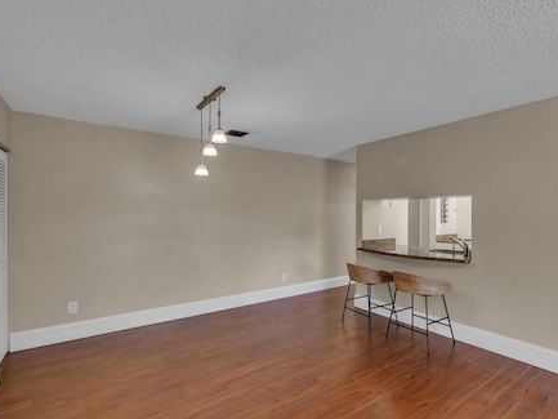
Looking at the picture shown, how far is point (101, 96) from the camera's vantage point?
9.89 ft

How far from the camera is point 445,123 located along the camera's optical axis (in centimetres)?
365

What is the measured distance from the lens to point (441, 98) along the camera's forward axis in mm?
2926

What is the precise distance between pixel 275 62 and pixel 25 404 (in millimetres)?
3239

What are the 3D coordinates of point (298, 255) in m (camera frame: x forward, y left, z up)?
(5.62, -0.38, -0.87)

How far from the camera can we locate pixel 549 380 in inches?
101

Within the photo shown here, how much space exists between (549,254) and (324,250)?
361 centimetres

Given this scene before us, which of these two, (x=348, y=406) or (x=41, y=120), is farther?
(x=41, y=120)

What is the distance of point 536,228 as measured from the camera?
290cm

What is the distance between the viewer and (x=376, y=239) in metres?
4.95

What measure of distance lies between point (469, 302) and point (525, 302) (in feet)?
1.75

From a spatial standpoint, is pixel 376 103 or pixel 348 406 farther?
pixel 376 103

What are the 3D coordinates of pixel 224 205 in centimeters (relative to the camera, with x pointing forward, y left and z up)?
(479, 81, 5)

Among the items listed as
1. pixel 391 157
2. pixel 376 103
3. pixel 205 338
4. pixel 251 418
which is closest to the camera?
pixel 251 418

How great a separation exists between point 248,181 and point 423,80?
306 centimetres

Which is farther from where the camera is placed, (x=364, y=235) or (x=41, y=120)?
(x=364, y=235)

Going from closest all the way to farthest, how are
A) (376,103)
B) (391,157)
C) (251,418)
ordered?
(251,418) → (376,103) → (391,157)

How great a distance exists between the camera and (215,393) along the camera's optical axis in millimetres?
2520

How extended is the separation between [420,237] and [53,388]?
193 inches

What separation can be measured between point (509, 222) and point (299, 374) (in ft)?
8.68

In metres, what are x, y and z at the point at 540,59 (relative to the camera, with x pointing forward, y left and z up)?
(2.18, -1.91, 1.08)

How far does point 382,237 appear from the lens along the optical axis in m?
5.28

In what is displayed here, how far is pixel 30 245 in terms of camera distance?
3489mm
